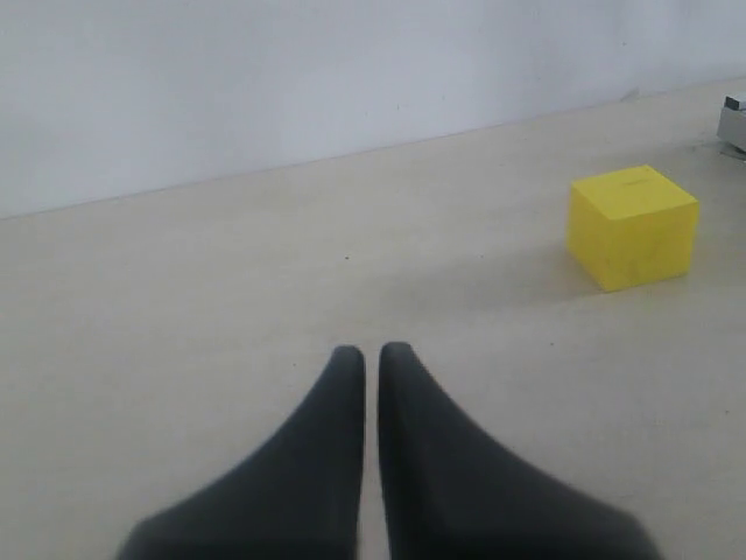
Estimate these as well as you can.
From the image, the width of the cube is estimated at 3.6 inches.
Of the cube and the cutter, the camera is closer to the cube.
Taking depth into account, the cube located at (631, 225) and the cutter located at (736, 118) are 10.1 inches apart.
